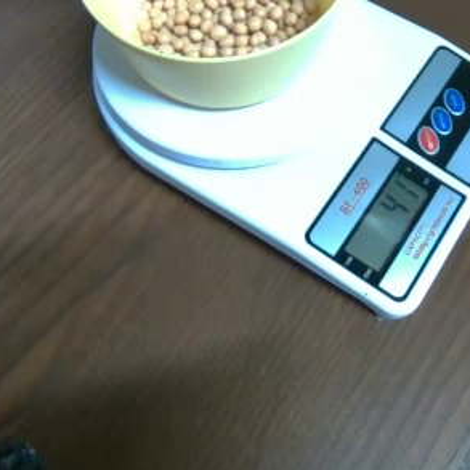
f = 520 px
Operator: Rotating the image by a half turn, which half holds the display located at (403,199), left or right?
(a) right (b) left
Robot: (b)
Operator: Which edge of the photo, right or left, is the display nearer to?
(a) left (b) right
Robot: (b)
